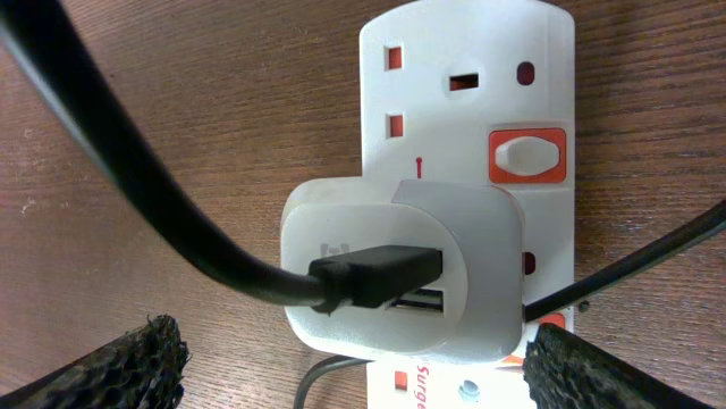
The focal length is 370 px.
Q1. Measure the sideways offset of the white adapter at [462, 191] from the jaws.
[A] left: 24 millimeters [B] right: 24 millimeters
A1. B

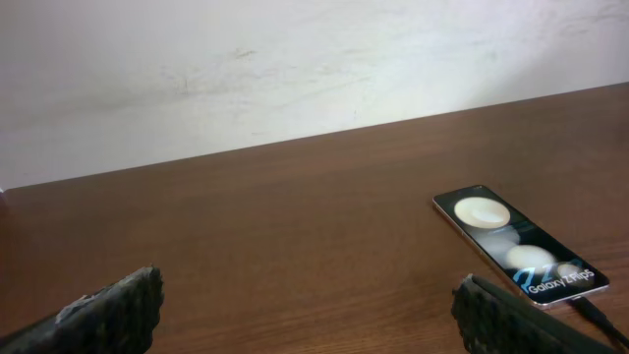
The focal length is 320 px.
Q2. Measure the sideways offset of the phone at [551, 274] from the jaws.
[A] left: 207 millimeters [B] right: 207 millimeters
A2. B

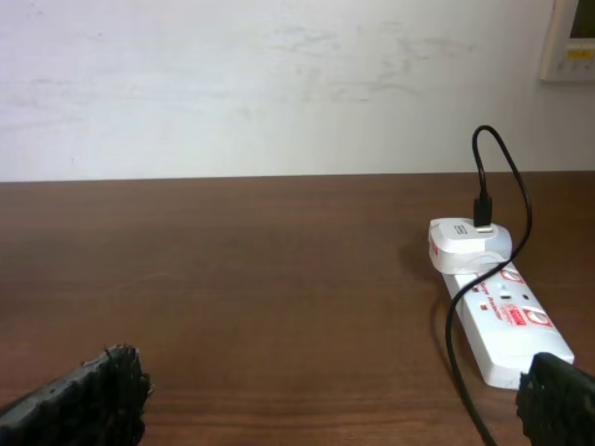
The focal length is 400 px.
Q3. Measure the sideways offset of the white adapter at [510, 328] from the jaws.
[A] right: 129 millimeters [B] left: 129 millimeters
A3. A

